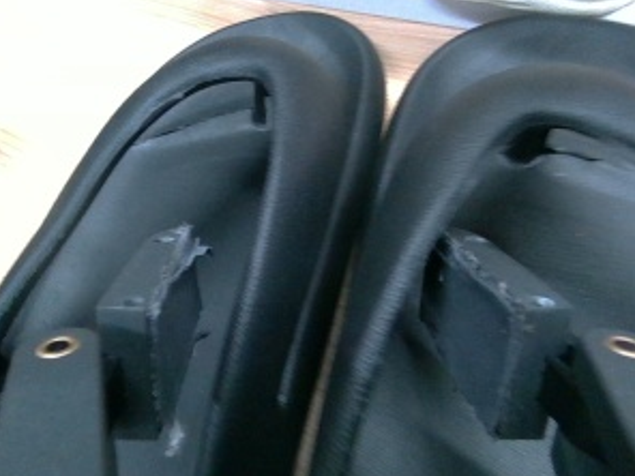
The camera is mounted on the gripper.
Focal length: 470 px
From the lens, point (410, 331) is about 12.4 centimeters away.
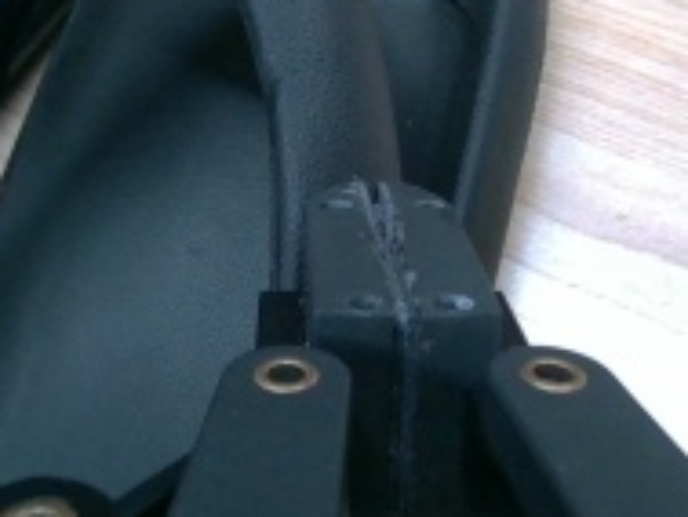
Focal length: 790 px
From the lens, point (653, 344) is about 15.0 centimeters away.
